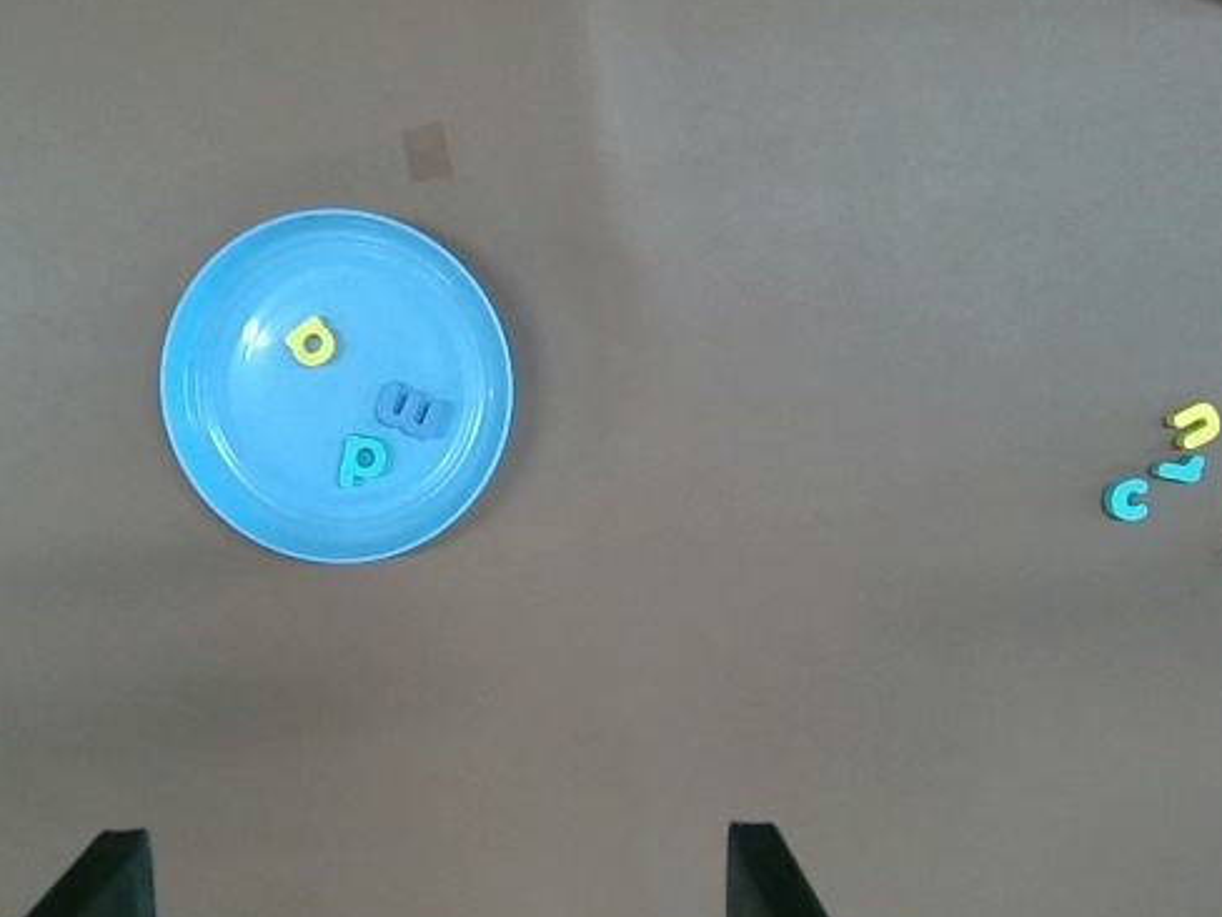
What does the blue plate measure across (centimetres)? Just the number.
19.6
